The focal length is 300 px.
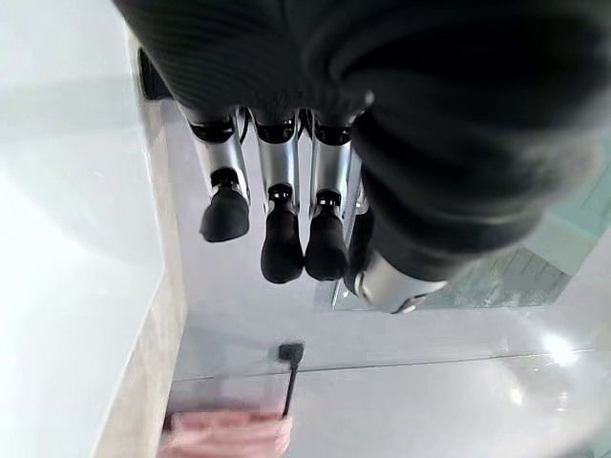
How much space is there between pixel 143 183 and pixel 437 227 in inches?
13.93

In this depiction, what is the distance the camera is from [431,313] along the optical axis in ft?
2.480

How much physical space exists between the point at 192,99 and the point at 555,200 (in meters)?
0.081

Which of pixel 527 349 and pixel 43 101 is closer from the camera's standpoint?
pixel 43 101

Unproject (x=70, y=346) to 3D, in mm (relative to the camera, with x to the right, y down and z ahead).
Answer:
(-188, 78, 233)

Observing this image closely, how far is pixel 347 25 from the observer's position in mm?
44

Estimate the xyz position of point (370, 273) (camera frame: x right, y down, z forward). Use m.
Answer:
(0.021, 0.010, 0.110)

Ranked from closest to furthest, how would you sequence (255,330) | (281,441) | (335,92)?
(335,92) < (255,330) < (281,441)

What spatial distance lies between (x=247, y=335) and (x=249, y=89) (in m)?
0.658

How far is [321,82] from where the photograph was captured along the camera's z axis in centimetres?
6.1

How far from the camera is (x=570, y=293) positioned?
0.821 metres

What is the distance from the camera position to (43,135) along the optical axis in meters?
0.272

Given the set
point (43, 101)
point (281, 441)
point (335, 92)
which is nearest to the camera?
point (335, 92)

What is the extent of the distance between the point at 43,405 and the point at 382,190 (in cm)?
25.6

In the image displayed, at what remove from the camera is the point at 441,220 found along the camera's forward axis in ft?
0.200

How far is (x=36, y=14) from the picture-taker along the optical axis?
23.2 cm

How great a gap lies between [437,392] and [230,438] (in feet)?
2.060

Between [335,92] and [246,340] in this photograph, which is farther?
[246,340]

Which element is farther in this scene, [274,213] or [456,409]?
[456,409]

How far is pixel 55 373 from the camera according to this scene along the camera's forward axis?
21.2cm

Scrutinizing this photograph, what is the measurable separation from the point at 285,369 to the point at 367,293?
0.711m

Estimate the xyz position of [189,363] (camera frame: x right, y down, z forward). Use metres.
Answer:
(-0.275, 0.261, 0.673)

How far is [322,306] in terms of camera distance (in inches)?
26.60
